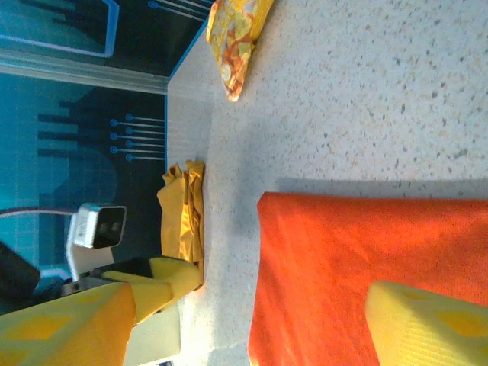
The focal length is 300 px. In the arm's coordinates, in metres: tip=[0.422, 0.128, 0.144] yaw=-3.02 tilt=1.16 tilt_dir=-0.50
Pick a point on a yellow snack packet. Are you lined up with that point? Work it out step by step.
Yellow snack packet: pixel (236, 20)
Where the gripper would land, going straight down: (454, 265)
Error right in the picture ≈ -0.211 m
Error up in the picture ≈ 0.257 m
Picture right, in the arm's axes = (cos(yaw), sin(yaw)) = (cos(-3.02), sin(-3.02)) = (-0.993, -0.121)
Picture up, in the arm's axes = (-sin(yaw), cos(yaw)) = (0.121, -0.993)
Move = error right · picture right + error up · picture up = -0.211 · (-0.993, -0.121) + 0.257 · (0.121, -0.993) = (0.241, -0.230) m
Goal = tip + move = (0.422, 0.128) + (0.241, -0.230) = (0.663, -0.102) m
Length of the move = √(0.241² + (-0.230)²) = 0.333 m
Lined up (within 0.02 m)? 0.333 ≥ 0.02, so no
